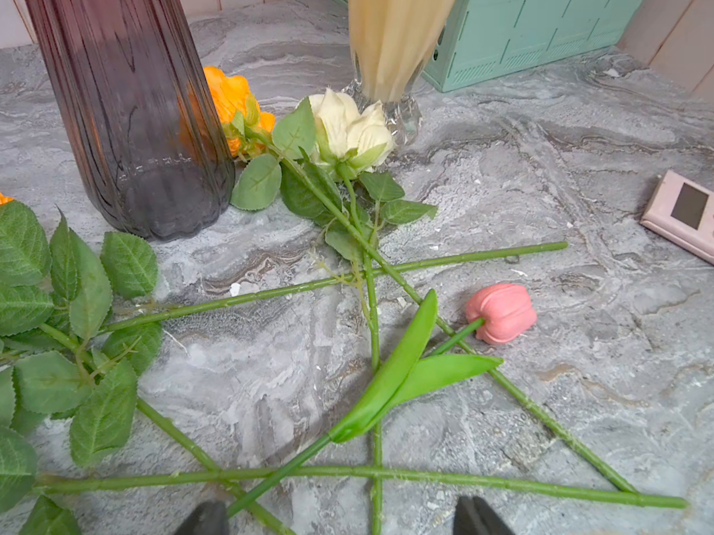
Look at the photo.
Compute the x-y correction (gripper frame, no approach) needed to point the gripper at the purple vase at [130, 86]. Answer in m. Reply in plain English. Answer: To center the purple vase at [130, 86] on the tool axis, the gripper moves 0.111 meters to the left and 0.085 meters up.
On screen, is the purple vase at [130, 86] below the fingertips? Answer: No.
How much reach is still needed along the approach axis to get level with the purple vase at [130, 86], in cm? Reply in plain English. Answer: Only counting the approach direction, the purple vase at [130, 86] is forward of the fingertip plane by 16.7 centimeters.
